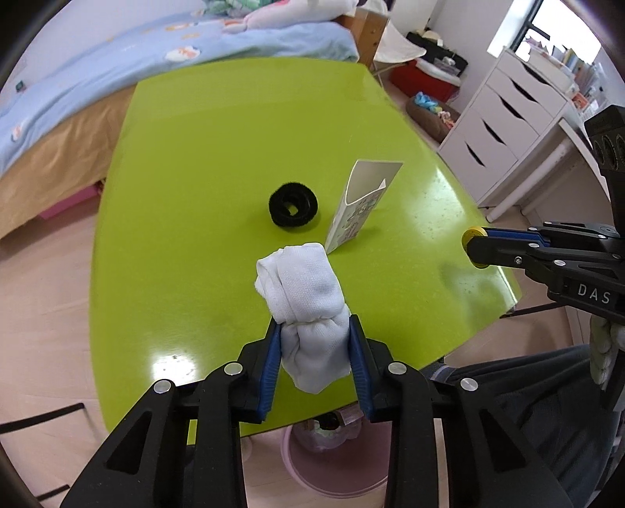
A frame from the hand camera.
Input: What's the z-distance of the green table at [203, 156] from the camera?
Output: Around 21.3 centimeters.
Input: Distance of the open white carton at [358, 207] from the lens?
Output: Around 14.7 centimeters.
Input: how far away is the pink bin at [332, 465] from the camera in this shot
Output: Around 34.5 centimeters.
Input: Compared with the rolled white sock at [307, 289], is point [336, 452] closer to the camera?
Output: No.
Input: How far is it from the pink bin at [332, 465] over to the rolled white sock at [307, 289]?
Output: Around 45.1 centimeters.
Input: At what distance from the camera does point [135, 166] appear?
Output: Around 19.5 centimeters.
